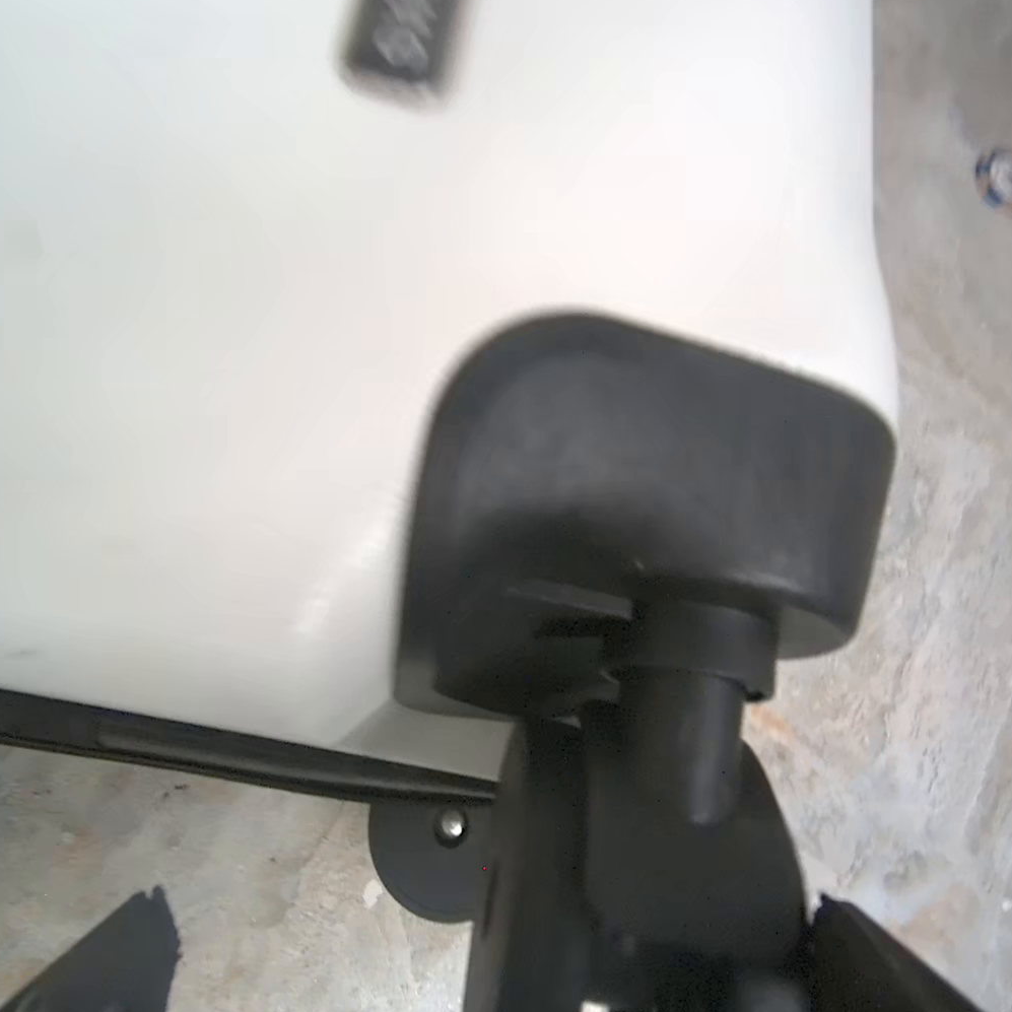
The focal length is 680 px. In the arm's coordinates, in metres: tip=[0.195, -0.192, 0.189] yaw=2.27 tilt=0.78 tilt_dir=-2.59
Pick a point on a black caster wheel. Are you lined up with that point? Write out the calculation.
Black caster wheel: at (656, 897)
Spot straight below the gripper: (485, 935)
Offset right in the image ≈ 0.019 m
Offset up in the image ≈ 0.006 m
Image right, in the arm's axes = (cos(yaw), sin(yaw)) = (cos(2.27), sin(2.27)) = (-0.644, 0.765)
Image up, in the arm's axes = (-sin(yaw), cos(yaw)) = (-0.765, -0.644)
Move = offset right × image right + offset up × image up = 0.019 × (-0.644, 0.765) + 0.006 × (-0.765, -0.644) = (-0.017, 0.011) m
Target = tip + move = (0.195, -0.192) + (-0.017, 0.011) = (0.178, -0.181) m
Length of the move = √((-0.017)² + 0.011²) = 0.02025 m
Lined up (within 0.02 m)? 0.02025 ≥ 0.02, so no
